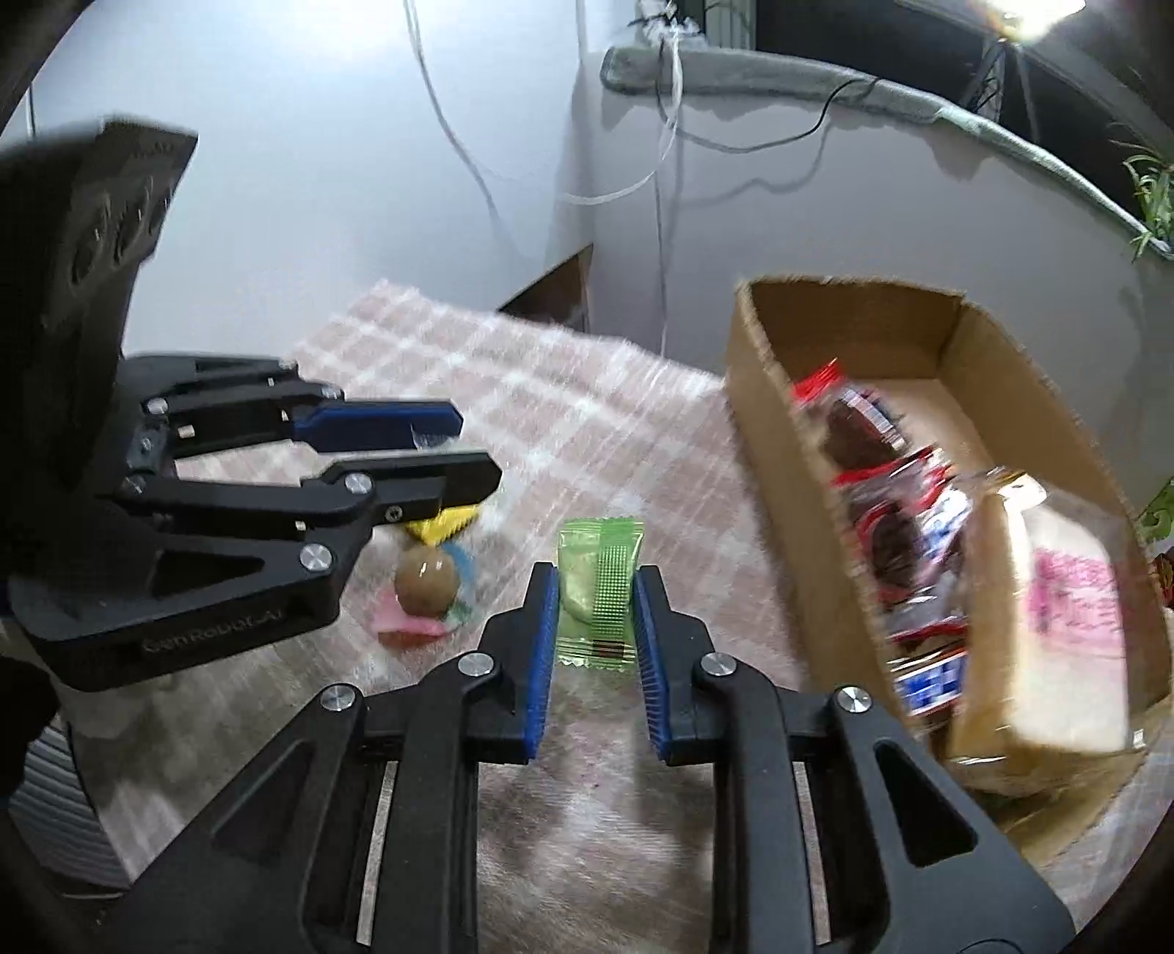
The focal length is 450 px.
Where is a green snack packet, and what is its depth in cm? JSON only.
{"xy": [599, 588], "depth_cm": 11.8}
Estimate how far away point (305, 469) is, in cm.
21.9
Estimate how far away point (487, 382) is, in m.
0.248
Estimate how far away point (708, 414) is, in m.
0.222
